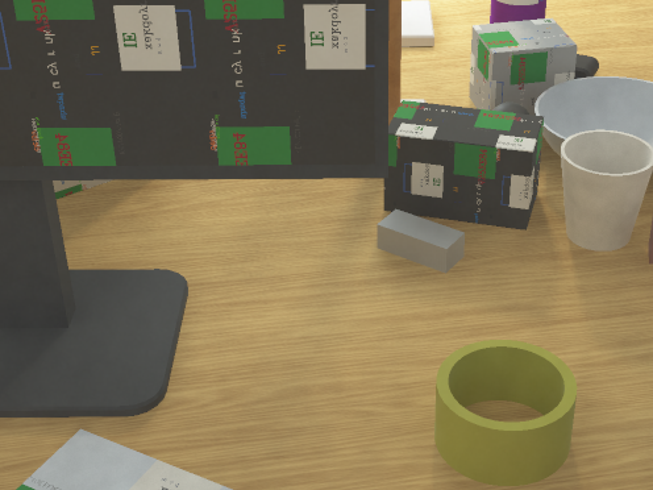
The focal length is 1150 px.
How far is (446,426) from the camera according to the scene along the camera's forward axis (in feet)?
2.434

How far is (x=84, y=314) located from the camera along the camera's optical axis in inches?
35.03

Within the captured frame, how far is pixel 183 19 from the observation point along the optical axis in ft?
2.379

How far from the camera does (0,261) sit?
33.22 inches

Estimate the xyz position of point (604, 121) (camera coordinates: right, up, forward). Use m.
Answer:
(0.275, 0.122, 1.126)

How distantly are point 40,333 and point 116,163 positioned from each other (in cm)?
16.5

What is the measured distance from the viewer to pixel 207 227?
100.8 cm

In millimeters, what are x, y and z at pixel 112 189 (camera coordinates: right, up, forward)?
(-197, 52, 1067)

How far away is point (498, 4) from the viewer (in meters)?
1.230

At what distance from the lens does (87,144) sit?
777mm

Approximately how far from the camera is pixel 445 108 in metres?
1.015

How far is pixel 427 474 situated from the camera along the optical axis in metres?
0.749

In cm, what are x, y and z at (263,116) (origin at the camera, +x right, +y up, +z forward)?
(-4.1, 8.5, 76.1)
